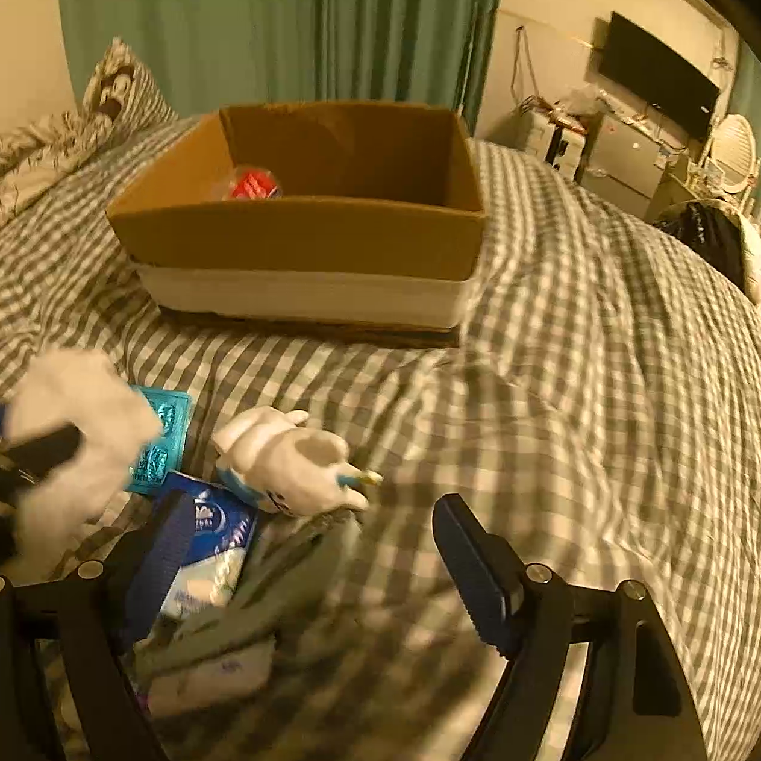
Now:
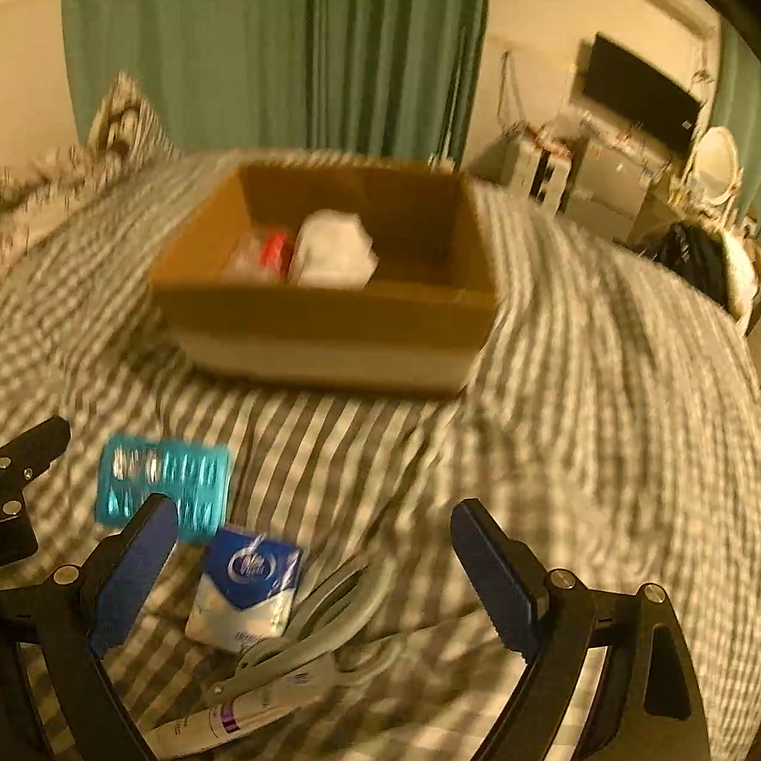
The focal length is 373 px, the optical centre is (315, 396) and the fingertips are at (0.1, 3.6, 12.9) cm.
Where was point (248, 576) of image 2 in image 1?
[195, 528]
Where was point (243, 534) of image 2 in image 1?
[194, 484]
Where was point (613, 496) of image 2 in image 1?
[623, 466]
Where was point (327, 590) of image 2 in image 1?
[281, 556]
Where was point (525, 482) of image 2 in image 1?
[522, 437]
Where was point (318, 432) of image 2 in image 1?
[284, 376]
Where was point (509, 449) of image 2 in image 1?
[504, 401]
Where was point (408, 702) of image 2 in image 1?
[355, 700]
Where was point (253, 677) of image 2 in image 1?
[186, 653]
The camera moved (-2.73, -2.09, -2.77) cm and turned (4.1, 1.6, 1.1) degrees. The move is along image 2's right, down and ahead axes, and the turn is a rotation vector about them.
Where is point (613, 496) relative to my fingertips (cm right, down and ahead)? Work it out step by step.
In image 1: (623, 466)
Lens distortion: too large to triangulate
Estimated depth ≈ 21.5 cm
Right of the camera ≈ 23.4 cm
Down from the camera ≈ 7.8 cm
Offset = (right, down, depth) - fingertips = (23.4, 7.8, 21.5) - (0.1, 3.6, 12.9) = (23.3, 4.2, 8.6) cm
Between the fingers? no
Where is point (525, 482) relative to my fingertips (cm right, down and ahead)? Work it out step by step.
In image 1: (522, 437)
Lens distortion: too large to triangulate
Estimated depth ≈ 18.8 cm
Right of the camera ≈ 12.2 cm
Down from the camera ≈ 5.0 cm
Offset = (right, down, depth) - fingertips = (12.2, 5.0, 18.8) - (0.1, 3.6, 12.9) = (12.1, 1.4, 5.9) cm
Between the fingers? no
